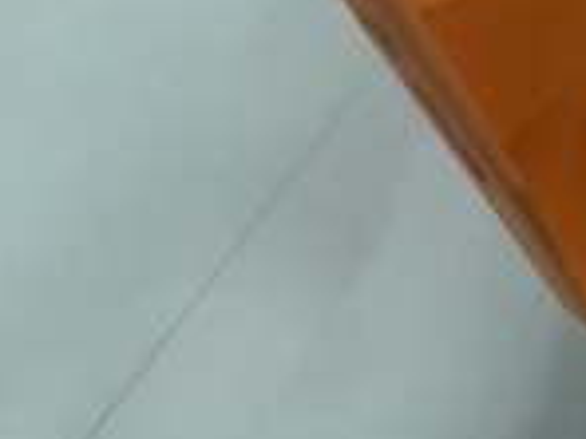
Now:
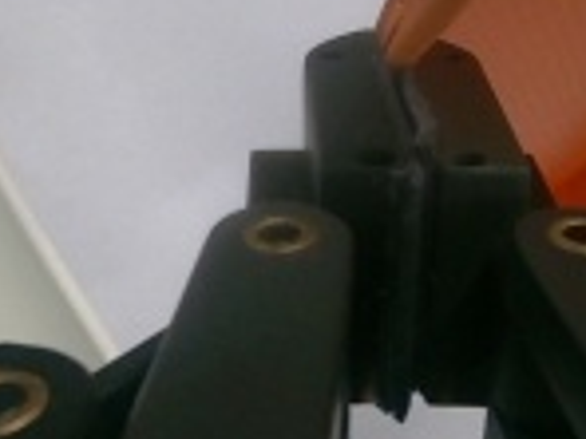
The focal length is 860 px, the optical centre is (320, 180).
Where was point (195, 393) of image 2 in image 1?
on the gripper
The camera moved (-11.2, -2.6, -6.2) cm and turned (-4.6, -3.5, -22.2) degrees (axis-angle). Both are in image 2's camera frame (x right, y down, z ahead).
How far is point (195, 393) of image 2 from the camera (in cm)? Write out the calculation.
Match in image 1: it moves with the camera, so can't triangulate
Depth: about 6.1 cm
